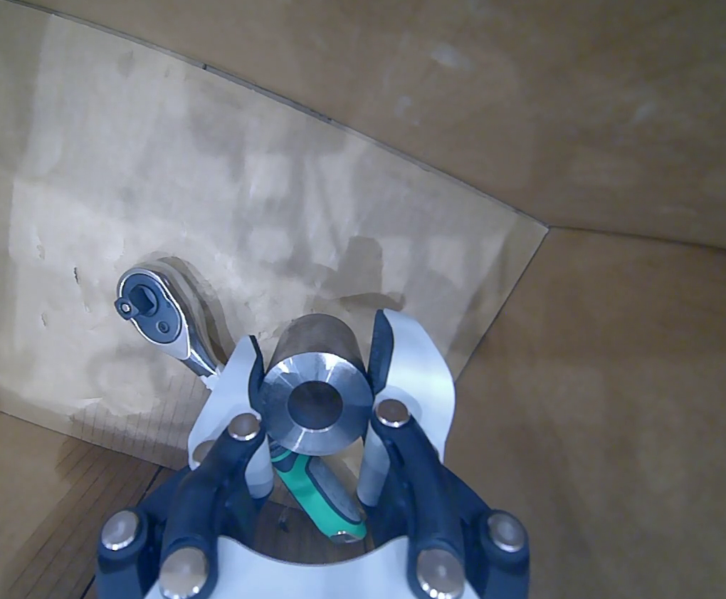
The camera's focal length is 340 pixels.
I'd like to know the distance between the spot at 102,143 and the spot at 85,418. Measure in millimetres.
152
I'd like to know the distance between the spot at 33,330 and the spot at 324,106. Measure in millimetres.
188
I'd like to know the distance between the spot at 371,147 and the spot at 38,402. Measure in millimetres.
230
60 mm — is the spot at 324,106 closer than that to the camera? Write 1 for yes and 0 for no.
0
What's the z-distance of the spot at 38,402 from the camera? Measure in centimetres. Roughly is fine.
18
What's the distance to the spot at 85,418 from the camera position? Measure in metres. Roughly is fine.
0.18
